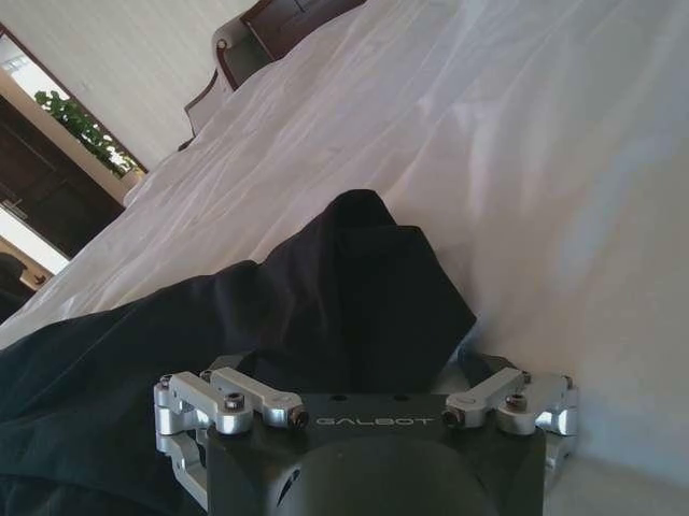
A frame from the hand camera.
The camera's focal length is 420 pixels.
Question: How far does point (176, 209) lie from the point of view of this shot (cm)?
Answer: About 67.6 cm

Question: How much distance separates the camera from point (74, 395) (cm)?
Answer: About 31.8 cm

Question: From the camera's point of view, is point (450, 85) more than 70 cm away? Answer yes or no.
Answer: No

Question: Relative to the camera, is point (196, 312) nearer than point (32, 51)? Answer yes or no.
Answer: Yes

